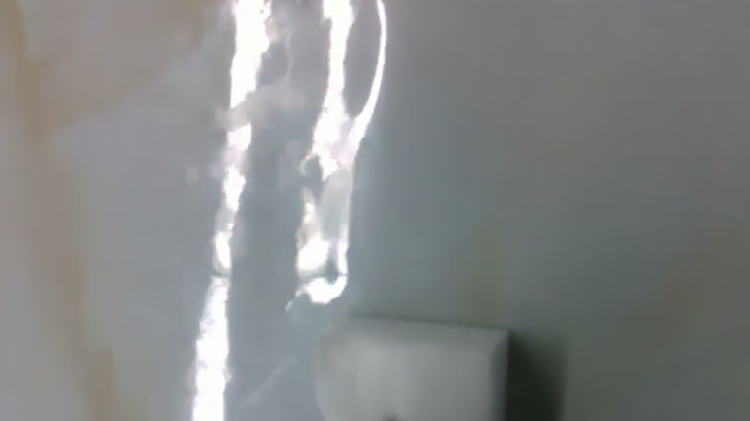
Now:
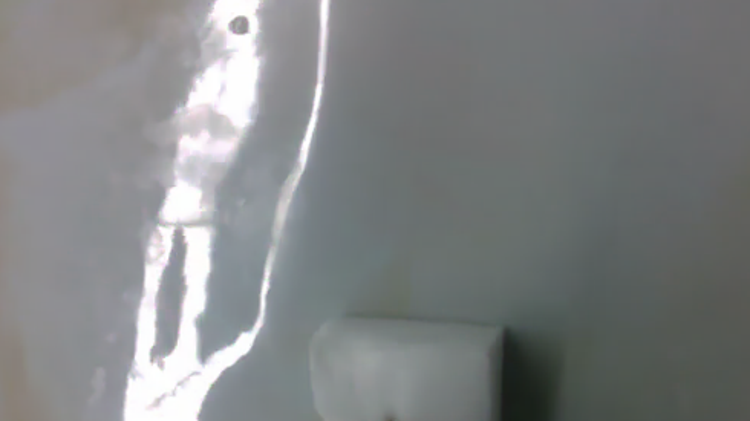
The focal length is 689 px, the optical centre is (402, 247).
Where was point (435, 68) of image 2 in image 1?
[505, 6]
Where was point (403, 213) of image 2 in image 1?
[487, 164]
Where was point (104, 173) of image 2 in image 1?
[175, 171]
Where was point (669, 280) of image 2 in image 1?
out of view
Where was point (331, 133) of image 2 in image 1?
[402, 93]
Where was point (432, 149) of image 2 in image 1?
[511, 91]
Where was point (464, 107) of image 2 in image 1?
[541, 42]
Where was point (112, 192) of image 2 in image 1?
[184, 189]
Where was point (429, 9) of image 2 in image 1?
out of view
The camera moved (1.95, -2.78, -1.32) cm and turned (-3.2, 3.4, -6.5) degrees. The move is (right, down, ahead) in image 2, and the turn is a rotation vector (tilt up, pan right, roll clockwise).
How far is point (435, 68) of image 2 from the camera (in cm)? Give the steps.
In image 1: (505, 6)
Lens distortion: small
Without the rotation = (505, 6) rotated by (3.2, -3.4, 6.5) degrees = (494, -25)
Disparity in y = -25 − 68 = -93 px
Pixels from centre = -25 − 247 = -272 px
Depth = (focal length × move down − pixels from centre × move ahead) ÷ disparity = (689 × (-2.78) − (-272) × (-1.32)) ÷ (-93) = (-1915.42 − 359.04) ÷ (-93) = -2274.46 ÷ (-93) = 24.5 cm
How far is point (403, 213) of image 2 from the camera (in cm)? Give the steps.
In image 1: (487, 164)
Lens distortion: small
Without the rotation = (487, 164) rotated by (3.2, -3.4, 6.5) degrees = (457, 133)
Disparity in y = 133 − 213 = -80 px
Pixels from centre = 133 − 247 = -114 px
Depth = (focal length × move down − pixels from centre × move ahead) ÷ disparity = (689 × (-2.78) − (-114) × (-1.32)) ÷ (-80) = (-1915.42 − 150.48) ÷ (-80) = -2065.9 ÷ (-80) = 25.8 cm
